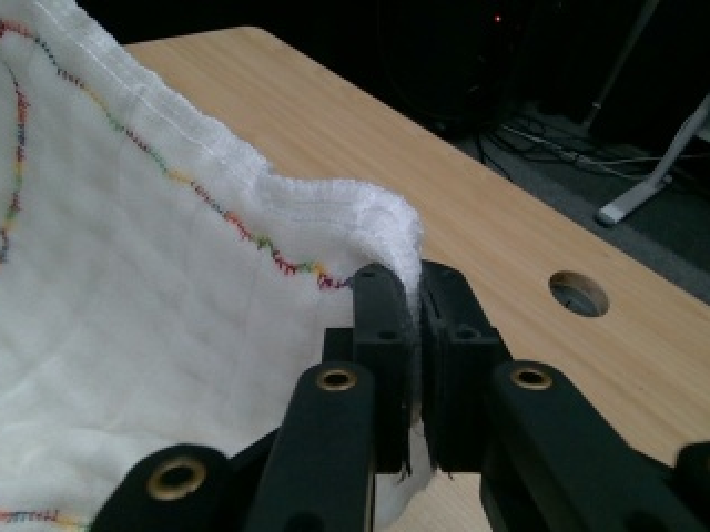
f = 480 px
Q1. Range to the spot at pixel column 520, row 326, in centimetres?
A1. 34.9 cm

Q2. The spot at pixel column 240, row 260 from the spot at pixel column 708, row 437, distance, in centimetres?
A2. 32.5 cm

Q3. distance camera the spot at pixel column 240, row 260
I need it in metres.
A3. 0.166 m

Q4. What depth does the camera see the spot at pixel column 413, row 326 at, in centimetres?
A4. 9.4 cm

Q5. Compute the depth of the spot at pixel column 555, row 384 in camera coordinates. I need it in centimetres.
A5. 6.7 cm

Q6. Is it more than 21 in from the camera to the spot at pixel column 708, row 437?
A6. no

